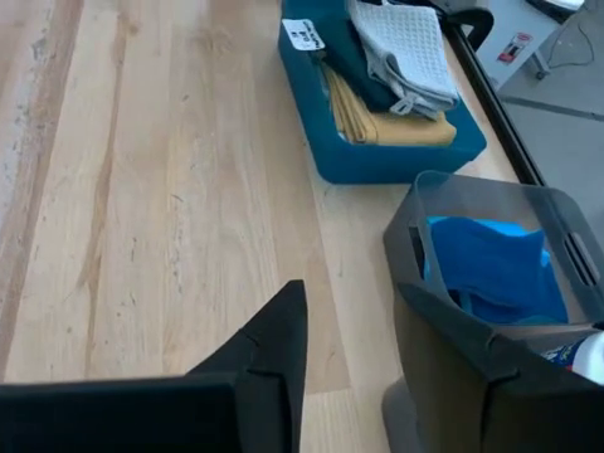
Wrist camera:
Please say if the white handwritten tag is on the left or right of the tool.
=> Left.
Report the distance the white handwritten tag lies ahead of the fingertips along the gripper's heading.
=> Around 39.6 cm.
